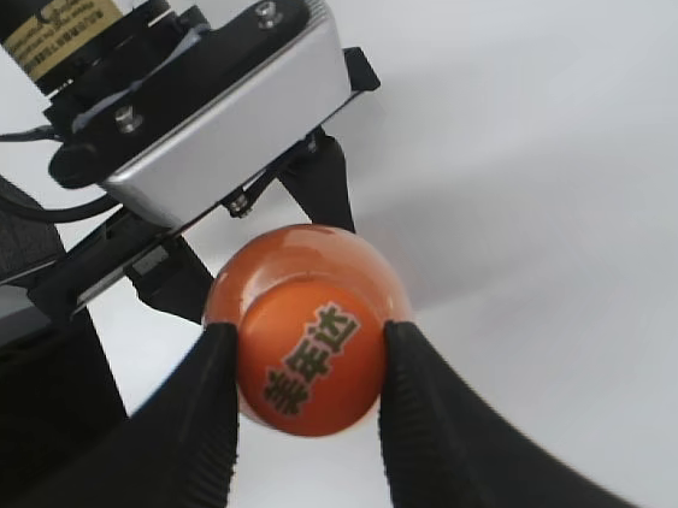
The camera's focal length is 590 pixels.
Should a rope on the label at [94, 4] be pulled rightwards to centre it in the frame?
A) no B) yes
=> B) yes
In the picture, if the orange cap at [308, 293] slid a little to the left, would the sideways gap between the orange cap at [308, 293] and the label at [94, 4] widen?
A) yes B) no
=> B) no
Would a stick that only spans the distance from the camera to the orange cap at [308, 293] be long enough to touch the label at [94, 4] from the camera?
A) no B) yes
=> A) no
Applying a synthetic depth-of-field filter focused right near the lens, which would lose more detail, the label at [94, 4] or the orange cap at [308, 293]?
A) the label B) the orange cap
=> A) the label
